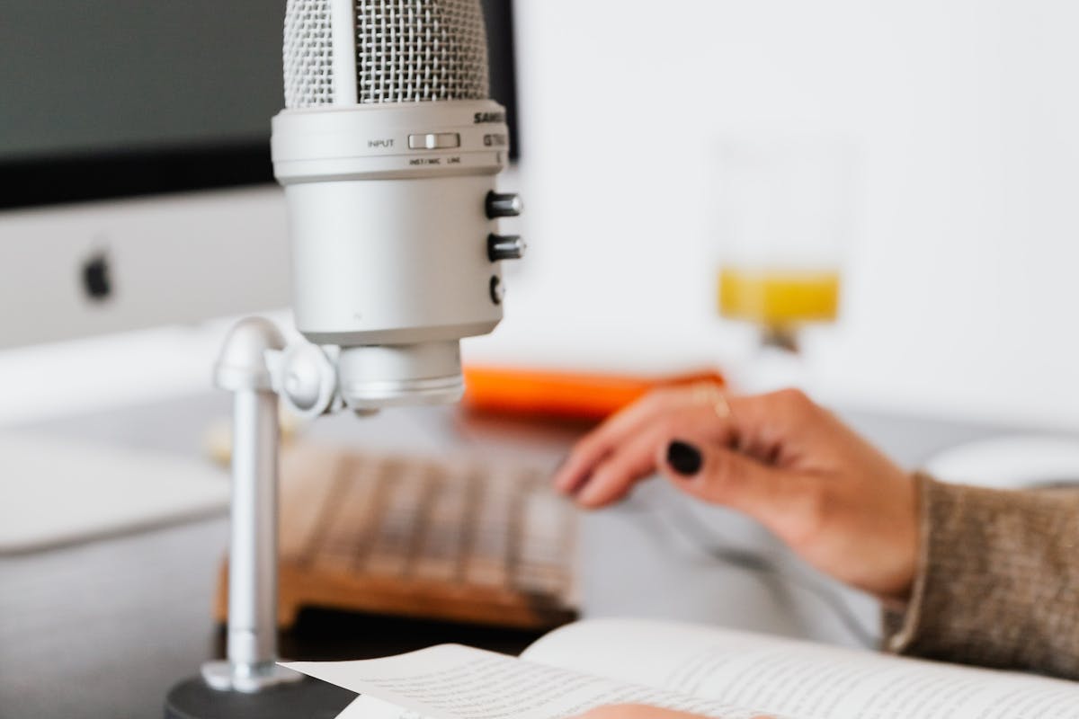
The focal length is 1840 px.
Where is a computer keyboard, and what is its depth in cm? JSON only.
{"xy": [421, 538], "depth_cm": 75.7}
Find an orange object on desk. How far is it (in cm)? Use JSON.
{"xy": [563, 390], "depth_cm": 111.8}
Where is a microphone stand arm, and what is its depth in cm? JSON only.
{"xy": [257, 490], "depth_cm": 62.8}
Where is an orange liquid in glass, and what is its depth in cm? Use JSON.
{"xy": [779, 296], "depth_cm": 118.9}
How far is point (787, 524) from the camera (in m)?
0.730
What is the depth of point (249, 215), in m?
0.913
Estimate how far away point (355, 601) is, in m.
0.722
